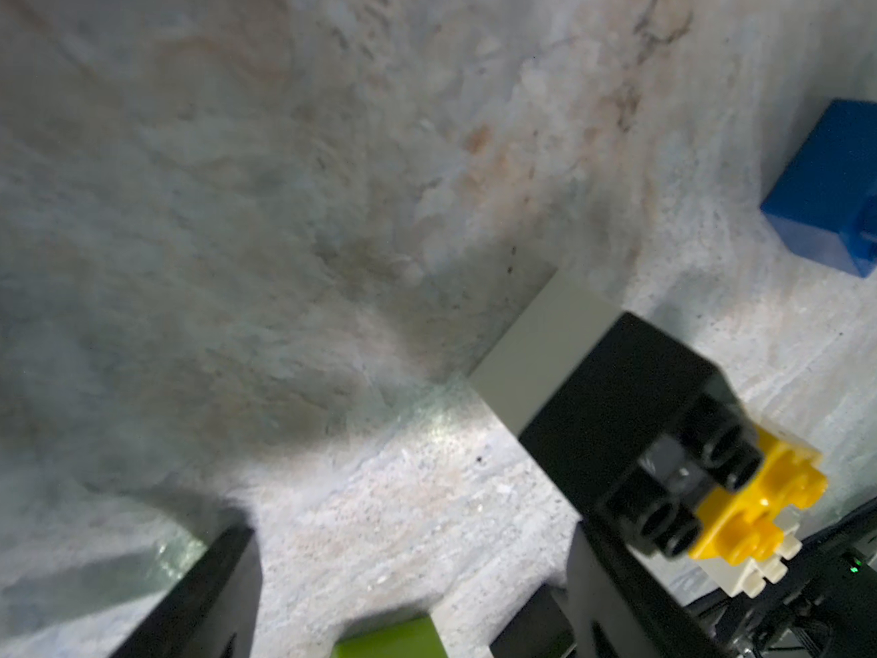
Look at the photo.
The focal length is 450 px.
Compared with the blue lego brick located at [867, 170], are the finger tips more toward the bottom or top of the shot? bottom
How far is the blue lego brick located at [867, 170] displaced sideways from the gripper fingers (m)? right 0.110 m
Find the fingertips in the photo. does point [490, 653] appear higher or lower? lower
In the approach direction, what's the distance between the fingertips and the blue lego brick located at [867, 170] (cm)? 4.6 cm
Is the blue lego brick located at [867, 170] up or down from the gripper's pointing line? up
